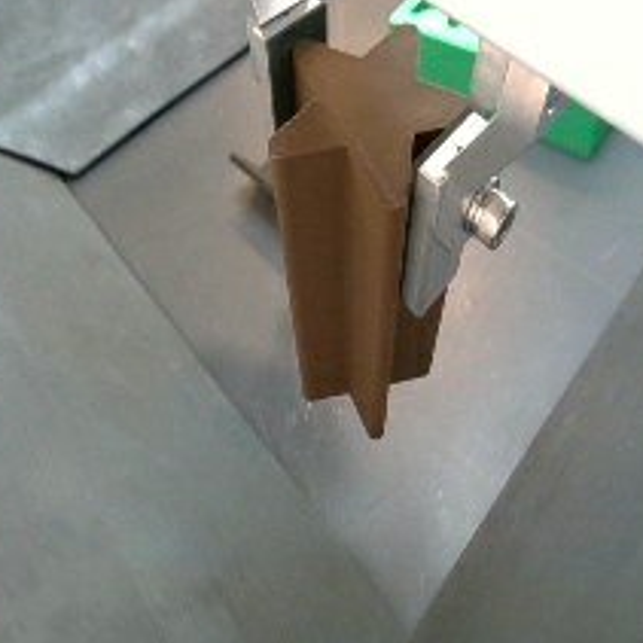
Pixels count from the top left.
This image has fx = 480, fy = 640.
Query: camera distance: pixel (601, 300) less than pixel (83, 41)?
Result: Yes.
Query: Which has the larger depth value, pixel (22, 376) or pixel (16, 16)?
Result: Pixel (16, 16).
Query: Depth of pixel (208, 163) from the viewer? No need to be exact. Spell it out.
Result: Five hundred twenty-three millimetres.
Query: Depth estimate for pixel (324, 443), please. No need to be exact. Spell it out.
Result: Three hundred forty-one millimetres.
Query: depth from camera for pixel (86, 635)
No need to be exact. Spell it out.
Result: One hundred ninety-four millimetres.
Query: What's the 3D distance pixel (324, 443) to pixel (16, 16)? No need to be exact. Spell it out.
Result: Five hundred eleven millimetres.
